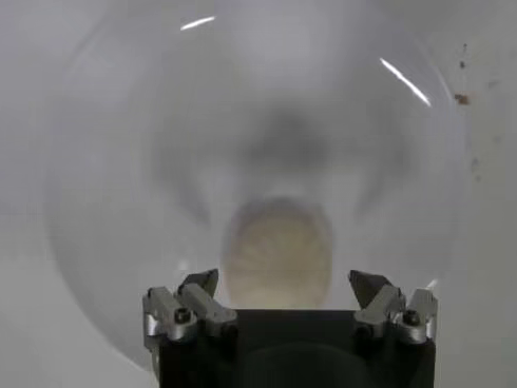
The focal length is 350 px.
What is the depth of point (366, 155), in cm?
28.0
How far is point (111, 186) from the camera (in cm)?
25.6
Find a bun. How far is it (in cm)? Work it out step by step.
Pixel: (279, 253)
Edges: (225, 257), (331, 257)
Size in the image = 331 - 225 = 106 px
Actual size ≈ 8.5 cm
Distance from the camera = focal length · actual size / size in the image = 350 · 8.5 / 106 = 28.1 cm
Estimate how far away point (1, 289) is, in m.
0.255
